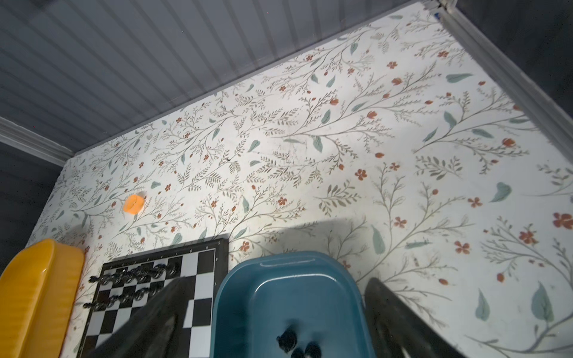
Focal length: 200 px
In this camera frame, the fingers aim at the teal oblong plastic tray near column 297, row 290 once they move down.
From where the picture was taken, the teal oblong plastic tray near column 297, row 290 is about 26.4 centimetres away.
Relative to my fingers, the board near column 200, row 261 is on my left.
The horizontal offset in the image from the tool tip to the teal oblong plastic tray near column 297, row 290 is 3.0 centimetres right.
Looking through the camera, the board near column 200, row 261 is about 32.2 centimetres away.
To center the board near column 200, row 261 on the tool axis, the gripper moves 11.9 centimetres left and 17.4 centimetres down.
